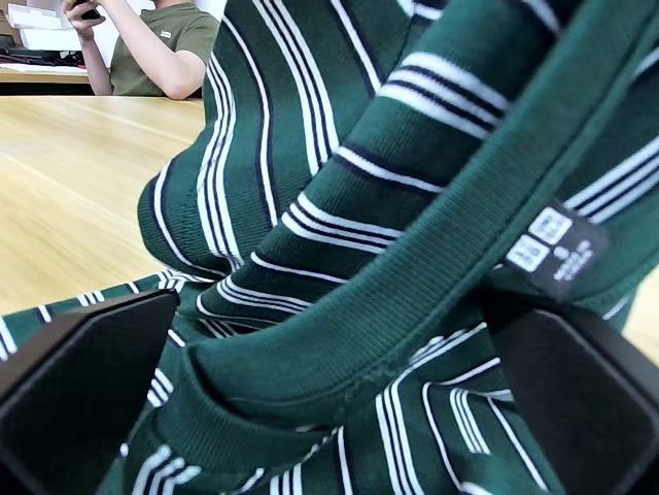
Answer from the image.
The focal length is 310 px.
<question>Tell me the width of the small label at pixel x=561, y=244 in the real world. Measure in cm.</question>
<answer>Roughly 1.6 cm.</answer>
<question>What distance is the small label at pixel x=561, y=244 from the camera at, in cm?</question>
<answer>Somewhere near 7.2 cm.</answer>
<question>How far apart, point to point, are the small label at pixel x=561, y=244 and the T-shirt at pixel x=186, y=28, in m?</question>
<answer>Estimated: 1.089 m.</answer>
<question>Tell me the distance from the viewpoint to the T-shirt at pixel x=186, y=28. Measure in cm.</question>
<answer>It's about 84.1 cm away.</answer>
